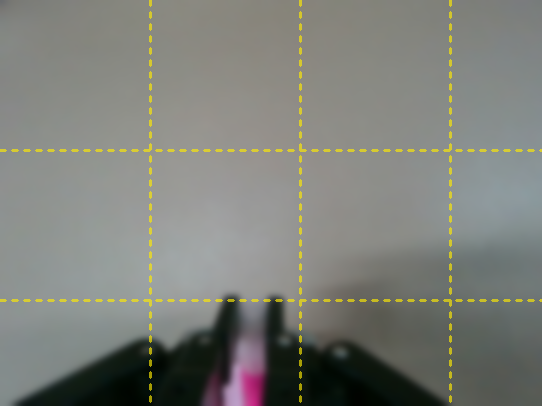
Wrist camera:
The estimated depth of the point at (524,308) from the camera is 24.9 centimetres.
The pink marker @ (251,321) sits 15.4 centimetres from the camera.
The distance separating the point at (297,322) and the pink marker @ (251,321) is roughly 13.0 centimetres.
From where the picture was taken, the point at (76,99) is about 34.3 centimetres away.
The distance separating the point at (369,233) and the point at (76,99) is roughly 32.5 centimetres.
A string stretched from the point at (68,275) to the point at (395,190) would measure 31.2 centimetres.
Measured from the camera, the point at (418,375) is 25.3 centimetres away.
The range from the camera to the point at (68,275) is 31.2 centimetres.
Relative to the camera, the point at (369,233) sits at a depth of 27.5 centimetres.
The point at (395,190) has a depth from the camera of 27.8 centimetres.
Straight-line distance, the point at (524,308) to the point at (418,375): 9.6 centimetres.
